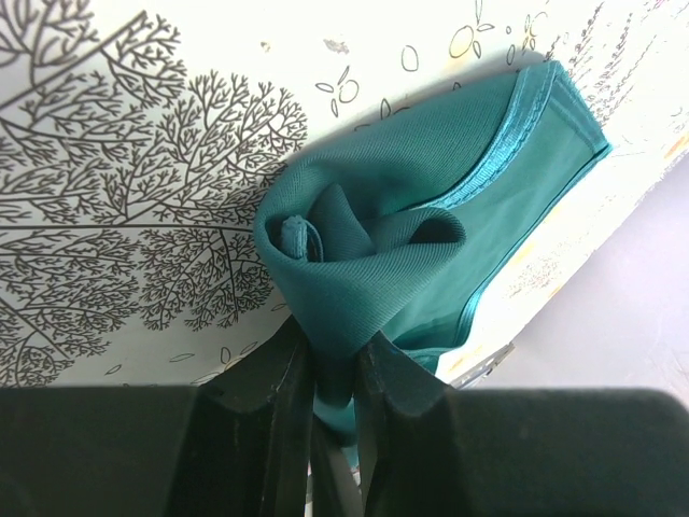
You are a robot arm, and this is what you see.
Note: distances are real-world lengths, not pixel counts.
- pixel (244, 221) ↔ pixel (90, 395) distance: 7.0 cm
- 3D distance between pixel (94, 257) and pixel (50, 308): 1.4 cm
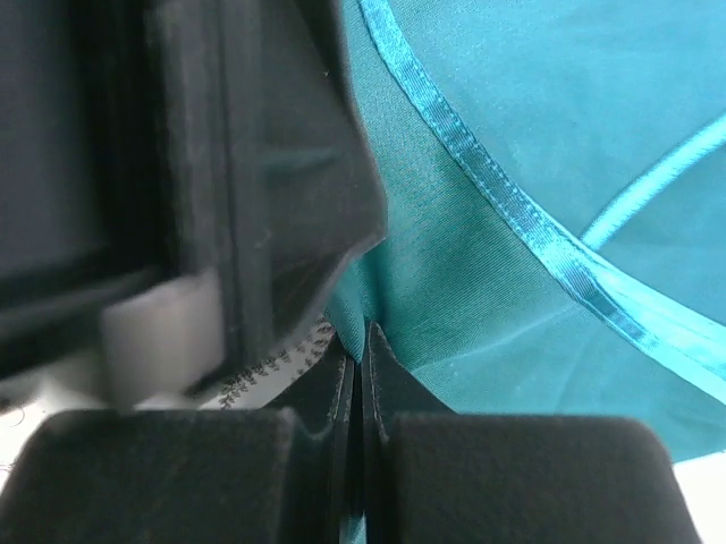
- pixel (553, 118) ↔ pixel (505, 478) distance: 14.8 cm
- 3D distance between pixel (306, 243) and pixel (703, 272): 17.1 cm
